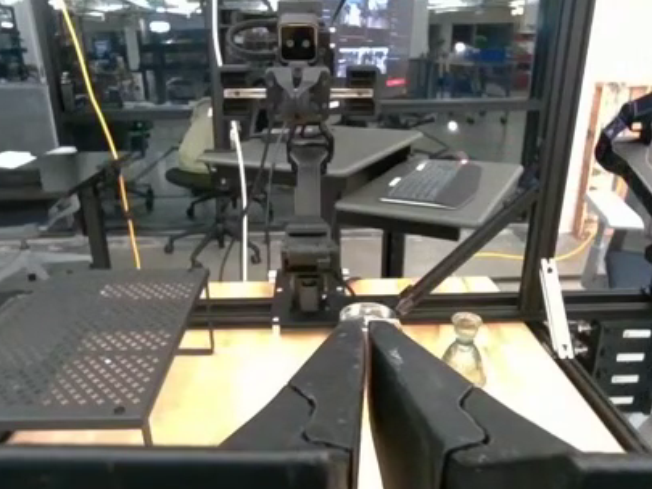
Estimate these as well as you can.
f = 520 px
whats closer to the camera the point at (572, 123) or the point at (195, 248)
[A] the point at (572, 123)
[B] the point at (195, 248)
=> A
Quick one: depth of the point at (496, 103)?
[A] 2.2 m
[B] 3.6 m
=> B
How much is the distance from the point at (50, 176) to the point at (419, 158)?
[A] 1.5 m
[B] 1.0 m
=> A
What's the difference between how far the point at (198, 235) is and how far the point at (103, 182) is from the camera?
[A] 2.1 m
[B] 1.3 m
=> B
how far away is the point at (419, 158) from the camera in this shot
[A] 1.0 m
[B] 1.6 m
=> B
